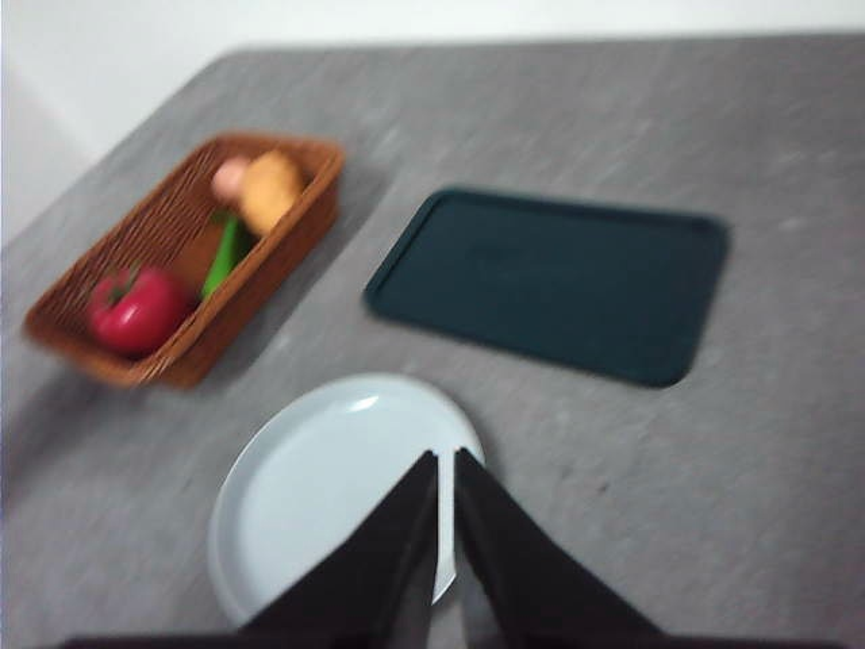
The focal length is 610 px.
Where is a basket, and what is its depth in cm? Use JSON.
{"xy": [154, 235], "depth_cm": 61.4}
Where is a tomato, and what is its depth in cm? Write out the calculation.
Position in the image: (137, 307)
Edges: (101, 343), (169, 274)
Size in pixels = sqrt((169 - 101)^2 + (343 - 274)^2) = 97 px
True size ≈ 7.8 cm
Depth = focal length * true size / size in pixels = 610 * 7.8 / 97 = 49.1 cm
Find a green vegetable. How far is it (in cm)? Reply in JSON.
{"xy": [235, 242], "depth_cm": 56.7}
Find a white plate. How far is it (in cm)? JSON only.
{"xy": [316, 469], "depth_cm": 42.9}
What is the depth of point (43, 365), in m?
0.592
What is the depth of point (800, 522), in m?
0.331
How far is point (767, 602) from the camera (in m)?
0.312
